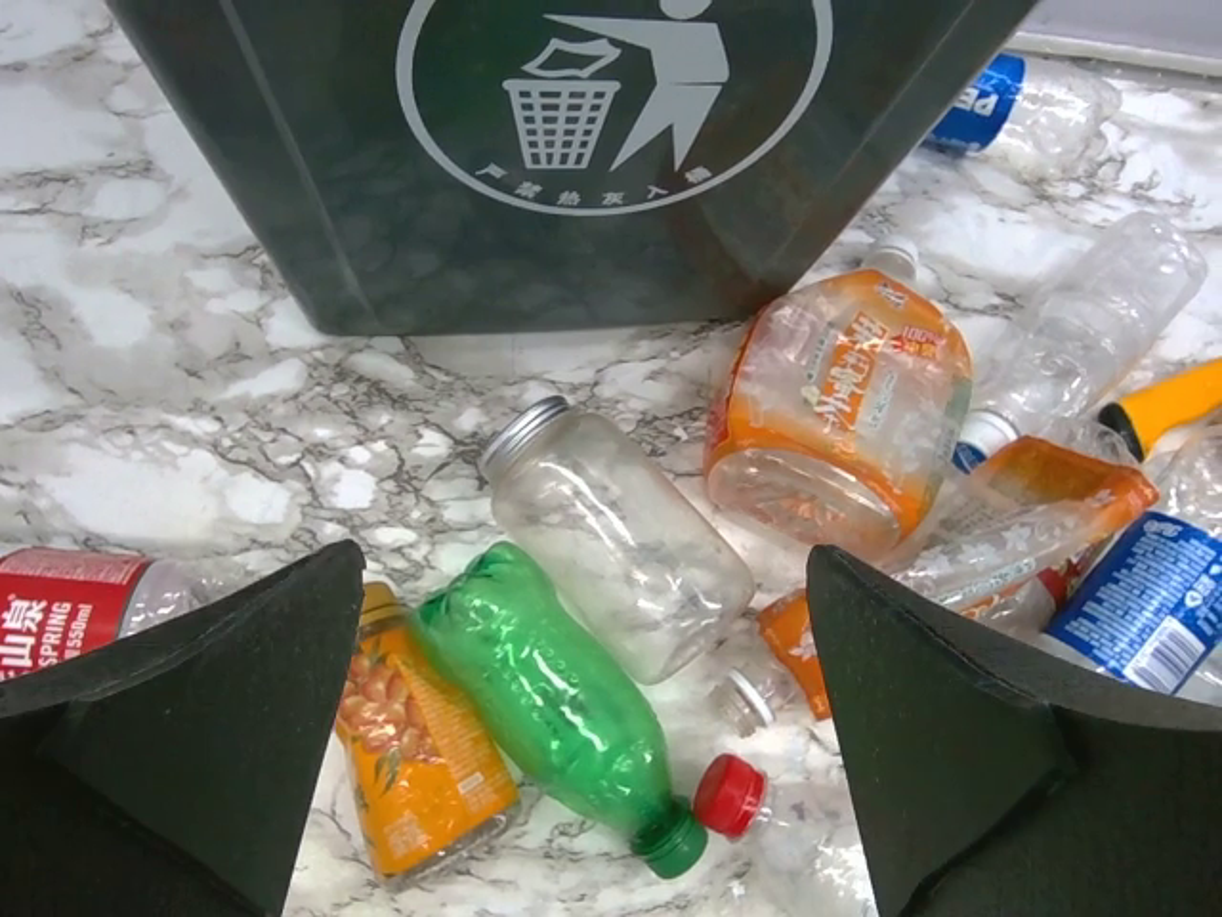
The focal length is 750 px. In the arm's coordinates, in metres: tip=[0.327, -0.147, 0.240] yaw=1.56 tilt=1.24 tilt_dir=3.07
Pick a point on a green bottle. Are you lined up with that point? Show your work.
Green bottle: pixel (558, 702)
Spot straight below the gripper: (531, 657)
Gap right in the picture ≈ 0.011 m
Gap up in the picture ≈ -0.018 m
Picture right, in the arm's axes = (cos(yaw), sin(yaw)) = (cos(1.56), sin(1.56)) = (0.011, 1.000)
Picture up, in the arm's axes = (-sin(yaw), cos(yaw)) = (-1.000, 0.011)
Move = gap right × picture right + gap up × picture up = 0.011 × (0.011, 1.000) + (-0.018) × (-1.000, 0.011) = (0.018, 0.011) m
Target = tip + move = (0.327, -0.147) + (0.018, 0.011) = (0.345, -0.136) m
Length of the move = √(0.018² + 0.011²) = 0.021 m
Lined up (within 0.02 m)? 0.021 ≥ 0.02, so no
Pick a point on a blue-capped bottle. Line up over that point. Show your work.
Blue-capped bottle: pixel (1138, 621)
Spot straight below the gripper: (531, 657)
Gap right in the picture ≈ 0.266 m
Gap up in the picture ≈ 0.016 m
Picture right, in the arm's axes = (cos(yaw), sin(yaw)) = (cos(1.56), sin(1.56)) = (0.011, 1.000)
Picture up, in the arm's axes = (-sin(yaw), cos(yaw)) = (-1.000, 0.011)
Move = gap right × picture right + gap up × picture up = 0.266 × (0.011, 1.000) + 0.016 × (-1.000, 0.011) = (-0.013, 0.266) m
Target = tip + move = (0.327, -0.147) + (-0.013, 0.266) = (0.314, 0.119) m
Length of the move = √((-0.013)² + 0.266²) = 0.266 m
Lined up to begin with (within 0.02 m)? 0.266 ≥ 0.02, so no
